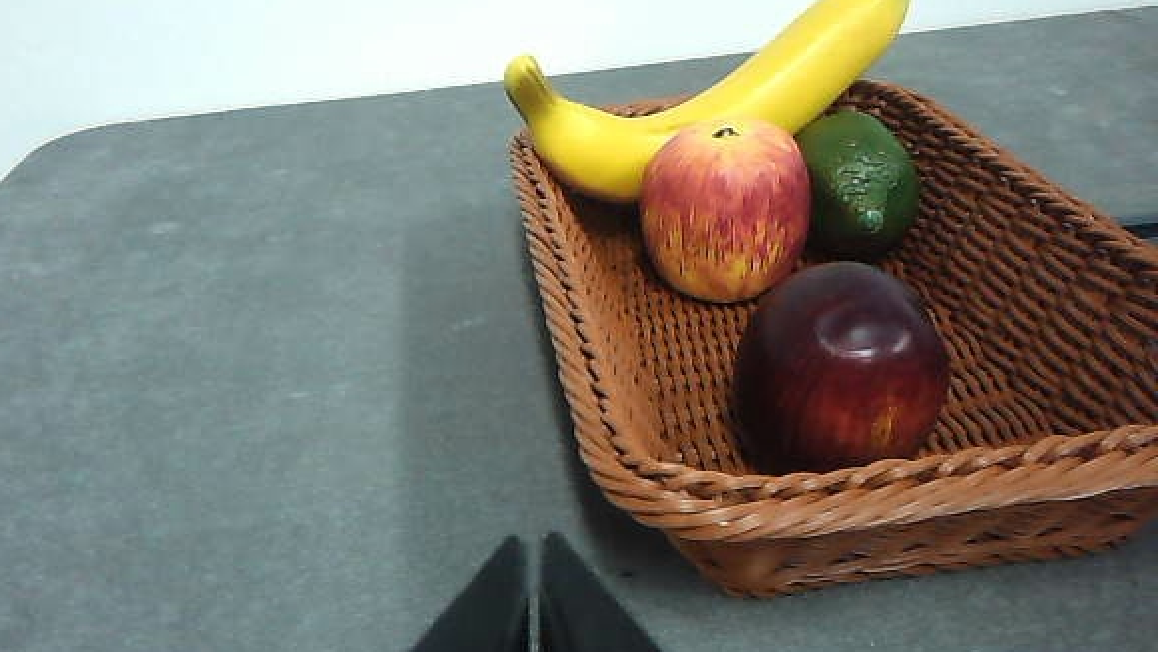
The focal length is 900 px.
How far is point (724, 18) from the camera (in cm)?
70.4
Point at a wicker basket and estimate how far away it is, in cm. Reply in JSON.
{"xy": [999, 485], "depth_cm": 20.9}
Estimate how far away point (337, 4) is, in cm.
65.9
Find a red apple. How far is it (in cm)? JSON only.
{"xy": [724, 210], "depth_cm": 34.4}
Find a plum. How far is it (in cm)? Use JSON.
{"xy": [840, 365], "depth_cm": 25.7}
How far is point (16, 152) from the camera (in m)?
0.68
